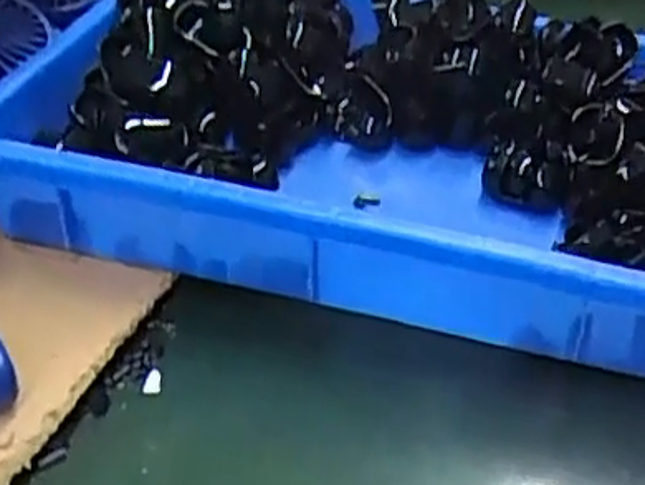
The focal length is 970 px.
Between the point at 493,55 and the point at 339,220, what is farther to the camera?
the point at 493,55

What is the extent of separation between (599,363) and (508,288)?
0.06m

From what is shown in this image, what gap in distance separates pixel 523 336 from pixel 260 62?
0.742 ft

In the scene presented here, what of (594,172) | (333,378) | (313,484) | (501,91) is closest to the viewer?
(313,484)

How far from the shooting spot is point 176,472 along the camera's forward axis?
0.41 metres

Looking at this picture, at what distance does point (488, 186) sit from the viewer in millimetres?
524

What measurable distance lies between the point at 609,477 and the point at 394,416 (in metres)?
0.10

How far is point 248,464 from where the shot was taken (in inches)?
16.20

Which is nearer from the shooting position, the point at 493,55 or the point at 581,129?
the point at 581,129

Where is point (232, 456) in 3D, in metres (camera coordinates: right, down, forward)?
(-0.039, 0.092, 0.416)

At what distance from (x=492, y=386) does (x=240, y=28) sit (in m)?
0.26

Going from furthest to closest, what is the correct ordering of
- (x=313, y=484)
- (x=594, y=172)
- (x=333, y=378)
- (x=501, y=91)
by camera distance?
(x=501, y=91) → (x=594, y=172) → (x=333, y=378) → (x=313, y=484)

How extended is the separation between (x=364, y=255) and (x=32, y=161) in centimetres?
15.7

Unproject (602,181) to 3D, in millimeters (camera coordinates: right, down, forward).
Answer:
(144, -31, 490)

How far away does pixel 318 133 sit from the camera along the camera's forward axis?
1.887 ft

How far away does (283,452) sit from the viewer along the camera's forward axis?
41.3cm

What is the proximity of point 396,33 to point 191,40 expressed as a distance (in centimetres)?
11.9

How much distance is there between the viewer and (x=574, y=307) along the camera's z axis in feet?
1.34

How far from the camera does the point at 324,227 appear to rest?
16.58 inches

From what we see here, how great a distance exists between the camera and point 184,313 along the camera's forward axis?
1.589ft

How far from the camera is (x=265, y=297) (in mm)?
474

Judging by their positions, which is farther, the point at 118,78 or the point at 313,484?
the point at 118,78

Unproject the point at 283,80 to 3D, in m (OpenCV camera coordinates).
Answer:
(-0.021, -0.091, 0.553)
